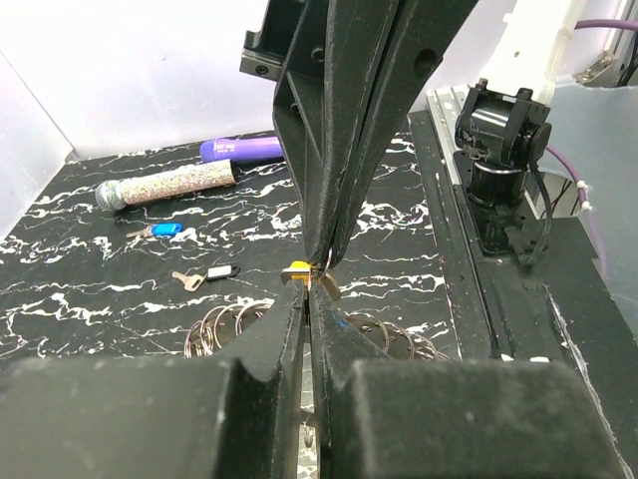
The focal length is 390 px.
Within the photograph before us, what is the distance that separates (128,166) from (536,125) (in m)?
0.687

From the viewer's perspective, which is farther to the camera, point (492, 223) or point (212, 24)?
point (212, 24)

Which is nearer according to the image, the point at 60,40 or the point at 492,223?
the point at 492,223

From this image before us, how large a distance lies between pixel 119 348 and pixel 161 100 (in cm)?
48.6

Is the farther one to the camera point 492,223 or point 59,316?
point 59,316

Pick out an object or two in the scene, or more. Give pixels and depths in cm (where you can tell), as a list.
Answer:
- blue-headed key (164,230): 58.8 cm
- tagged key (211,275): 50.4 cm
- thin wire keyring (329,260)
- yellow-headed key (296,269)

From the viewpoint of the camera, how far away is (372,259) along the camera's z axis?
1.564 ft

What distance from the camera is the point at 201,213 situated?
605mm

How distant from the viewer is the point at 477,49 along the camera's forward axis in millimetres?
653

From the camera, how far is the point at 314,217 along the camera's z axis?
149 mm

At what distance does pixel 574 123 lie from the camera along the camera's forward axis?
0.578 metres

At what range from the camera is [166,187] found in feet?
2.052

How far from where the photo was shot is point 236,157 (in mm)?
647

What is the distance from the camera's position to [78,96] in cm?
74.6

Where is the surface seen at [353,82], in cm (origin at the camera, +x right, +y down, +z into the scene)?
(1.4, -5.3, 12.8)

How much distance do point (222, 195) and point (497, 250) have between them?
1.338 ft

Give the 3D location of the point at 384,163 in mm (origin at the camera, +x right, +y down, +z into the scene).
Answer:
(112, -122, 601)

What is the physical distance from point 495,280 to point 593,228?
0.137 metres
